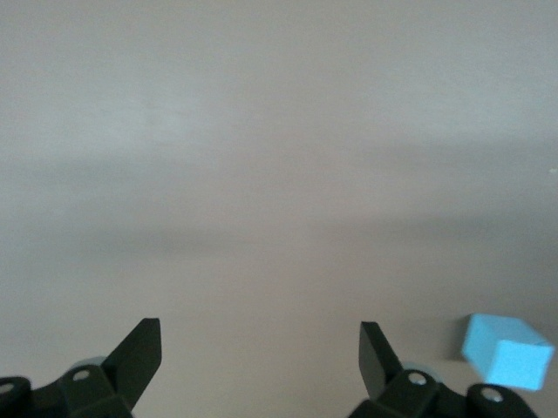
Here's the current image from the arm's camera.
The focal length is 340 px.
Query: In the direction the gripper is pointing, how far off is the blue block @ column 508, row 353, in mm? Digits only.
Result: 203
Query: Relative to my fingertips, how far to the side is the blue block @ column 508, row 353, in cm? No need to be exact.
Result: right 26
